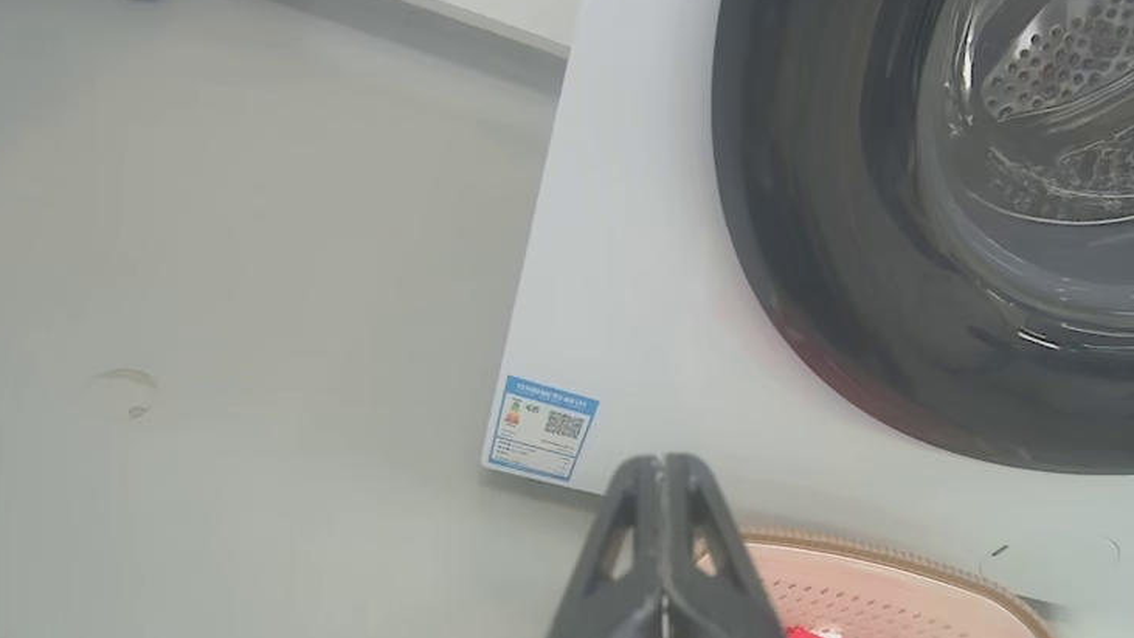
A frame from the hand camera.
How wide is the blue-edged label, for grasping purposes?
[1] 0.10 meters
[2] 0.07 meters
[2] 0.07 meters
